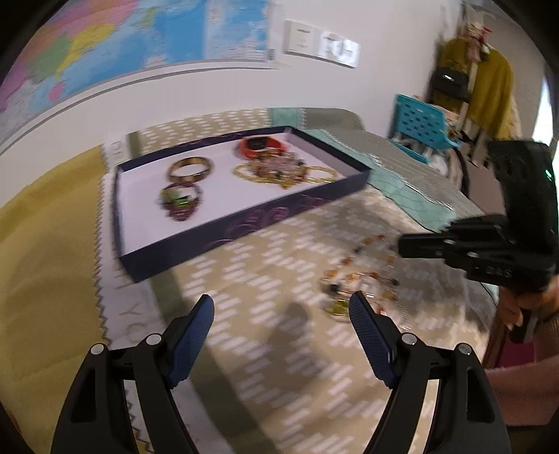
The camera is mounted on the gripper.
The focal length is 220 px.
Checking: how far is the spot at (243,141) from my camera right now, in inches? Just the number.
12
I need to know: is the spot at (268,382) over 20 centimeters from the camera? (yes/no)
No
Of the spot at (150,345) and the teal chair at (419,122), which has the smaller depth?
spot at (150,345)
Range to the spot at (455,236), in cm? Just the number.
14
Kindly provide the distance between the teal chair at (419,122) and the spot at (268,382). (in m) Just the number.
0.95
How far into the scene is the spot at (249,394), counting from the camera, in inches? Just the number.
4
